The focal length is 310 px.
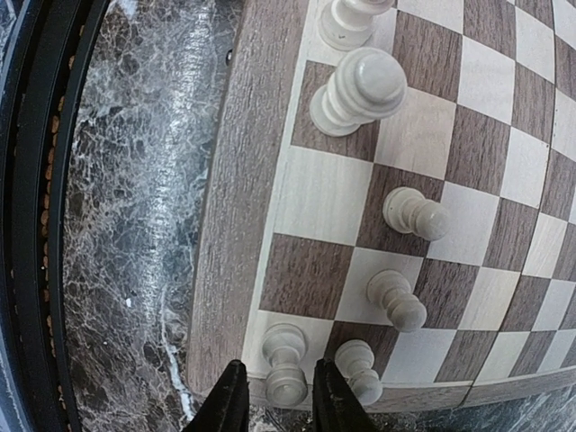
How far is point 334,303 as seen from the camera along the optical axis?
11.3 cm

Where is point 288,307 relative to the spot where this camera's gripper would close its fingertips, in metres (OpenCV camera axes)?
(0.003, -0.018, 0.019)

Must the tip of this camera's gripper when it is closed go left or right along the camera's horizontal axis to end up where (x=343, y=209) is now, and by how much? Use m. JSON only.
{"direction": "right", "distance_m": 0.022}

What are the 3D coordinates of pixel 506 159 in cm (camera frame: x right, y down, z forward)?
(9.4, -2.4, 10.3)

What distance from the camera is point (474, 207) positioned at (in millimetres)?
107

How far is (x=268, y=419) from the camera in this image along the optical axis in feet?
0.503

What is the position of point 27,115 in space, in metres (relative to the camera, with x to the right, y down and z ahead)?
(-0.132, -0.053, 0.118)

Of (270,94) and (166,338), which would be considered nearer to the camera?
(270,94)

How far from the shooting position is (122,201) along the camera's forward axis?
128 millimetres

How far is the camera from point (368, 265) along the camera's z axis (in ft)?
0.361

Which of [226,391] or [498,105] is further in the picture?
[498,105]

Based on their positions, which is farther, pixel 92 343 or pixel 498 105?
pixel 92 343

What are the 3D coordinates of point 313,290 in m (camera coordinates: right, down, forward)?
(0.013, 0.027, 0.111)

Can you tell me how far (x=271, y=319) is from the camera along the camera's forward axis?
0.113m

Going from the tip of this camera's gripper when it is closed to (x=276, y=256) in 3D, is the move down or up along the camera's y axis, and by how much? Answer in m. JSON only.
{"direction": "up", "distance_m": 0.038}

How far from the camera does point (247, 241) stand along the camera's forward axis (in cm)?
10.7

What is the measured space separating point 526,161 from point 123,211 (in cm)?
18.2

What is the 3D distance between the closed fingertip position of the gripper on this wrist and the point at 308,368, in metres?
0.029

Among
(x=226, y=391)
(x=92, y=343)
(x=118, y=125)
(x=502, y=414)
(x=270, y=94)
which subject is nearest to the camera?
(x=226, y=391)

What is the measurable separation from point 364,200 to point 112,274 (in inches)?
4.73

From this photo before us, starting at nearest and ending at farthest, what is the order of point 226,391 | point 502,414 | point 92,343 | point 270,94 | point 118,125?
point 226,391 → point 270,94 → point 118,125 → point 92,343 → point 502,414

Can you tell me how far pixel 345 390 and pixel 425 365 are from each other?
0.238 feet

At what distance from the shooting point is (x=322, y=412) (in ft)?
0.228

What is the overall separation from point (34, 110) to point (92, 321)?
116 millimetres

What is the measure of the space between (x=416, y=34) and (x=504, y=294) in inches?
4.70

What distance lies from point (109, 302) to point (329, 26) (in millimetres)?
156

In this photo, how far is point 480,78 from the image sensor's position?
0.097 m
